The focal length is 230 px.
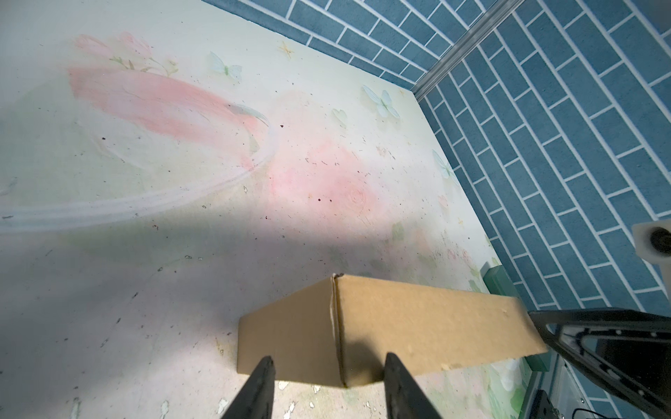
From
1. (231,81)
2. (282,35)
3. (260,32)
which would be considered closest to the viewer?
(231,81)

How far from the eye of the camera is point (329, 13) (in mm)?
453

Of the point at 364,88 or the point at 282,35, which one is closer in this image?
the point at 282,35

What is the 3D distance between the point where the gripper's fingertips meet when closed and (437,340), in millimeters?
66

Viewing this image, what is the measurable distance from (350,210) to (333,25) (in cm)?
38.2

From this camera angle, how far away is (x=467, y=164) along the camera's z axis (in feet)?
2.30

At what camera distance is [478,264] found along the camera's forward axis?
1.734ft

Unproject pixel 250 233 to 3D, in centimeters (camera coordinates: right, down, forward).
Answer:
(-7.9, 0.5, 24.4)

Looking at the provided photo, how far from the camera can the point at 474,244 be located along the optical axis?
0.55 metres

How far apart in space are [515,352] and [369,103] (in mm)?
490

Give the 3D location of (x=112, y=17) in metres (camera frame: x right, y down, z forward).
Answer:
(-0.225, -0.209, 0.249)

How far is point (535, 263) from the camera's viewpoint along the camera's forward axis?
0.61 meters

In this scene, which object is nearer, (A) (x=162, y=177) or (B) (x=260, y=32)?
(A) (x=162, y=177)

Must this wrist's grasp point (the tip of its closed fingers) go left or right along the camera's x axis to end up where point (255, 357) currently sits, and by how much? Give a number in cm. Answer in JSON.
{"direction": "left", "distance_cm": 4.8}

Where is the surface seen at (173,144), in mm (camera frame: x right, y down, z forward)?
(-152, -79, 234)

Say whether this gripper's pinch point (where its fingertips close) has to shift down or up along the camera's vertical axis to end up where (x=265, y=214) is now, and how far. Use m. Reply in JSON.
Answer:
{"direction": "up", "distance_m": 0.066}

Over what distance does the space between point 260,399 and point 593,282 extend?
785 millimetres

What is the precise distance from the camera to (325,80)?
1.471 ft

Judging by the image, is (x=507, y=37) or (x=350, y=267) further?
(x=507, y=37)

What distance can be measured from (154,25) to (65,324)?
0.31 meters

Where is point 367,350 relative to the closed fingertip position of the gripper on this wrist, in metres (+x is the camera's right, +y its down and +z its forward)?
(0.018, -0.004, 0.003)

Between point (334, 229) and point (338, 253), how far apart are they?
0.102ft

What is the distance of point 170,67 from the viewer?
265 mm

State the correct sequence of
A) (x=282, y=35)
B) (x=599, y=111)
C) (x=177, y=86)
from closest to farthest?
(x=177, y=86)
(x=282, y=35)
(x=599, y=111)

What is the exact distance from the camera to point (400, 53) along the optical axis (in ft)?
1.99

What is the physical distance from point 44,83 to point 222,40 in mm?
211

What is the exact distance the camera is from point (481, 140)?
66.5cm
